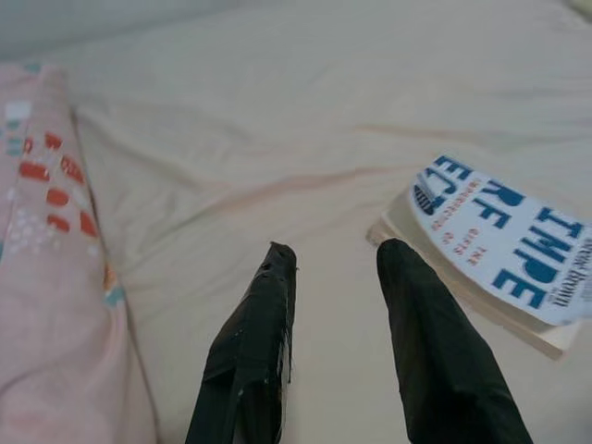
1. How long would a straight line from the book @ (x=499, y=251) to the point at (x=185, y=165) be?
roughly 38.9 centimeters
2. Which is farther from the spot the photo was taken from, the book @ (x=499, y=251) or the point at (x=374, y=214)?
The point at (x=374, y=214), I'd say.
3. Not the pixel distance, the real one: how far is the point at (x=92, y=225) from the point at (x=381, y=203)?
Estimated: 31.2 centimeters.
4. Can you tell how far the point at (x=185, y=165) is from the camera?
Roughly 50.7 centimeters from the viewpoint.
